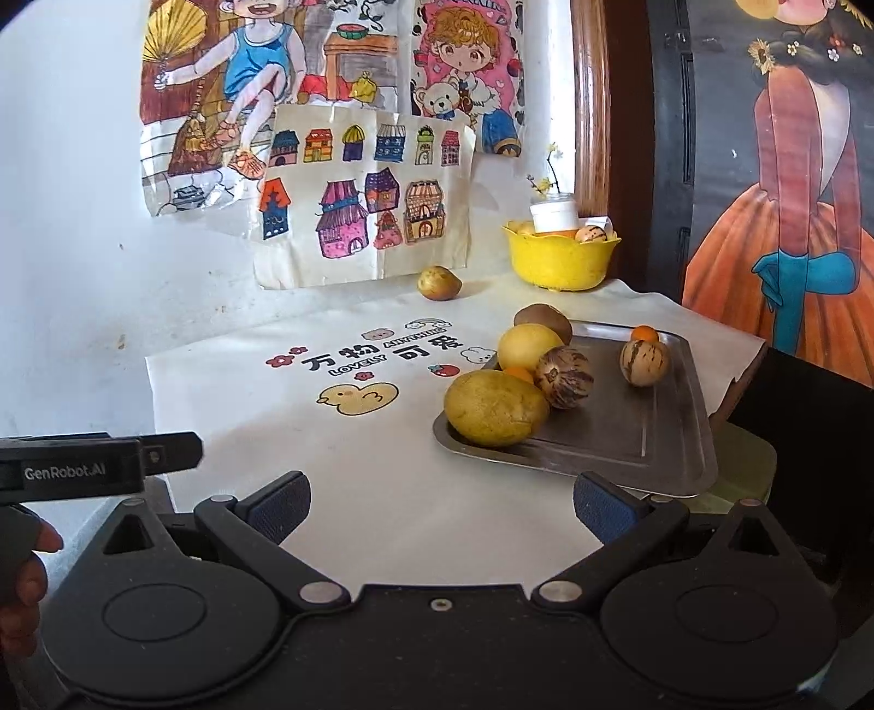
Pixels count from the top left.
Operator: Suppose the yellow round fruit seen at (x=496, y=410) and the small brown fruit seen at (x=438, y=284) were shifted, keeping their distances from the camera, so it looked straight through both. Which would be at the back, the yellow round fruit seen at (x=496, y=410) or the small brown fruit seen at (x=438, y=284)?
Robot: the small brown fruit
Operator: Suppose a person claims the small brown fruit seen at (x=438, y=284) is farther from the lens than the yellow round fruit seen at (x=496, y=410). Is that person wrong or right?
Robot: right
